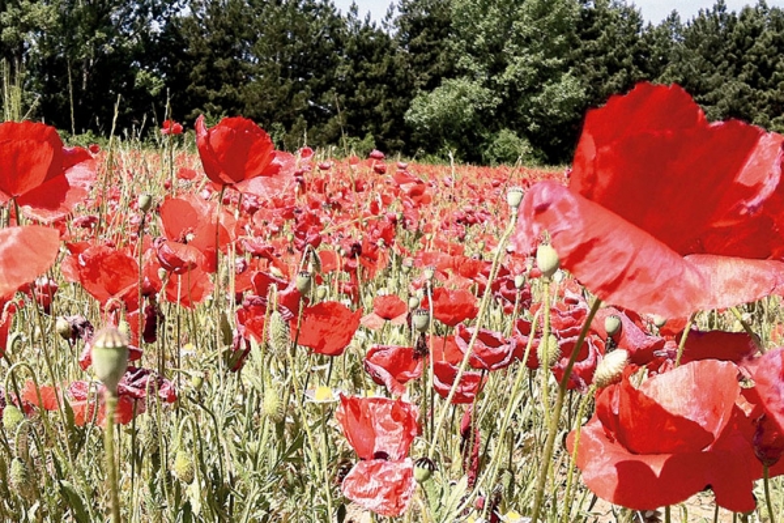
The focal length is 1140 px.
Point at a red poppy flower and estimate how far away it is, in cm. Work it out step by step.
Position in the image: (669, 439)
Edges: (570, 451), (745, 429)
Span in the image = √((745 − 570)² + (451 − 429)²) = 176 px
Actual span ≈ 5.9 cm
Depth = focal length × actual span / span in the image = 1140 × 5.9 / 176 = 38.2 cm
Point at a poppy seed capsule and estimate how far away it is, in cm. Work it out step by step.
Position in the image: (110, 357)
Edges: (109, 327), (113, 394)
Span in the image = √((113 − 109)² + (394 − 327)²) = 67 px
Actual span ≈ 2.1 cm
Depth = focal length × actual span / span in the image = 1140 × 2.1 / 67 = 35.7 cm
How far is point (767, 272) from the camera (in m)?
0.37
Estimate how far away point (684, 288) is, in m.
0.34
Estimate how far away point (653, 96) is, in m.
0.35
